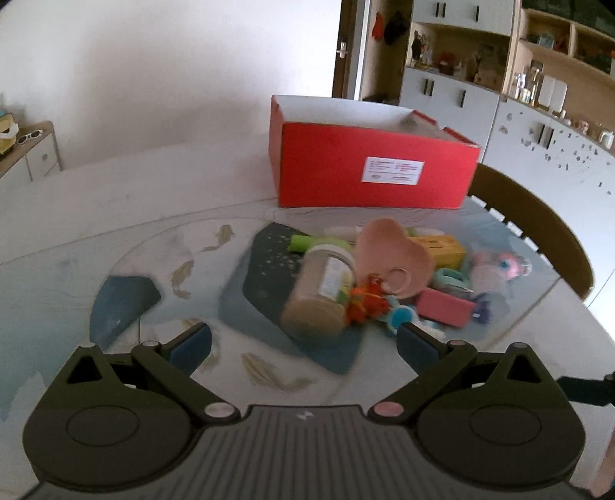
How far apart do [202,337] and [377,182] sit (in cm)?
27.9

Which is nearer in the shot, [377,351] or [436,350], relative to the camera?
[436,350]

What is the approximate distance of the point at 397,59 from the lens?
2319 millimetres

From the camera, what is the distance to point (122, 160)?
17.21 inches

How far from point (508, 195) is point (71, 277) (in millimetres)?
694

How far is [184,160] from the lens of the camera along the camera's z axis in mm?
431

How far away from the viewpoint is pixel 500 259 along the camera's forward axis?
0.239 metres

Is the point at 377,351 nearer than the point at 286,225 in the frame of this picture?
Yes

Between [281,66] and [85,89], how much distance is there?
0.815m

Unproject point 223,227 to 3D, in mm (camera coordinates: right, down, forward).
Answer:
(-84, -29, 292)

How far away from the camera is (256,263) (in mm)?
252

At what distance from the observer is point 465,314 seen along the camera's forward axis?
20.6 centimetres

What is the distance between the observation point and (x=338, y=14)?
93.1cm

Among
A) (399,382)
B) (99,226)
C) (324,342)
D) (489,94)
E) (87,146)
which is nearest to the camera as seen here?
(399,382)

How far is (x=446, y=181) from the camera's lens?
340 mm

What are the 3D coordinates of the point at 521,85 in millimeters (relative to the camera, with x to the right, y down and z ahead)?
(1427, -1114, 1228)

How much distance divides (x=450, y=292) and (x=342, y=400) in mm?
135

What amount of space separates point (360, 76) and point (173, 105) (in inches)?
87.42

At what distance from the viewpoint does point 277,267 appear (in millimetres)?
252

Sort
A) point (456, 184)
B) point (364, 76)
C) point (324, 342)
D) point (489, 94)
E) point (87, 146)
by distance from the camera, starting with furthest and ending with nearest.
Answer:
point (364, 76)
point (489, 94)
point (87, 146)
point (456, 184)
point (324, 342)

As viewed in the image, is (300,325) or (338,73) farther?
(338,73)

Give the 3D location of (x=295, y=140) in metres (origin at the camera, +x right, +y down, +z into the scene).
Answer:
(-0.009, -0.117, 0.280)

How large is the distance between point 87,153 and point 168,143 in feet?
1.198
